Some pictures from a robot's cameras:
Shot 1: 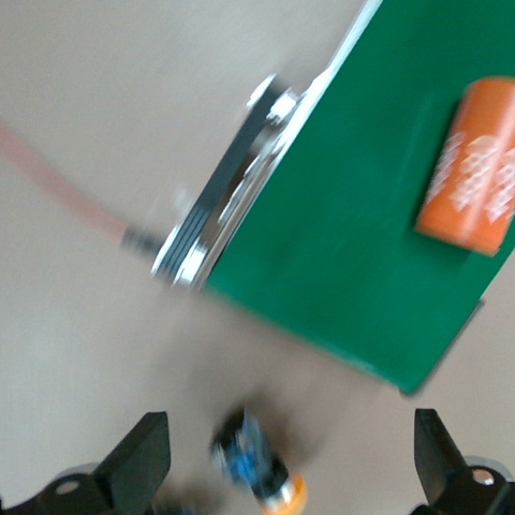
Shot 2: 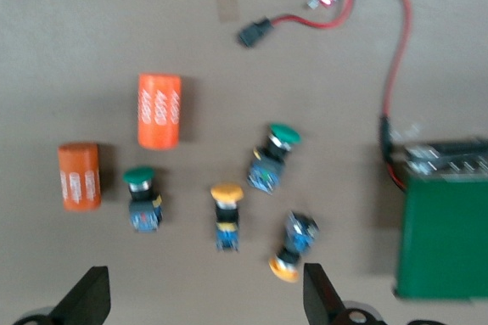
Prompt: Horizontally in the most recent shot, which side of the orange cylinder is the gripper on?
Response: right

